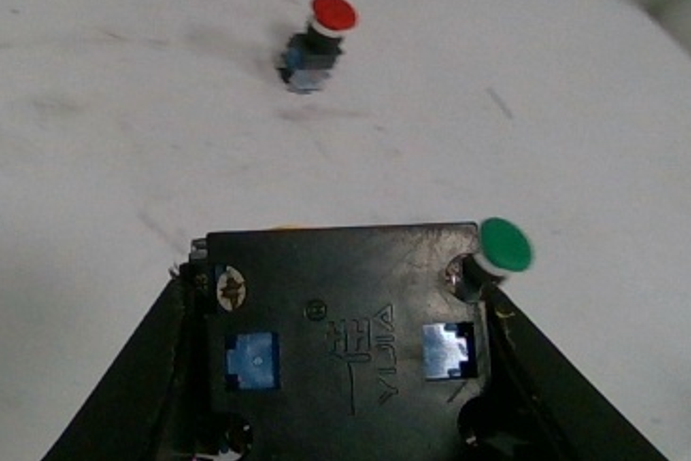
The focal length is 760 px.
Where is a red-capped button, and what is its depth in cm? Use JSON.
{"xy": [335, 14], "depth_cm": 56.1}
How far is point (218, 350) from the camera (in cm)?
8.6
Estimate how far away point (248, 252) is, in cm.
8.9
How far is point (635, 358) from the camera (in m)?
0.532
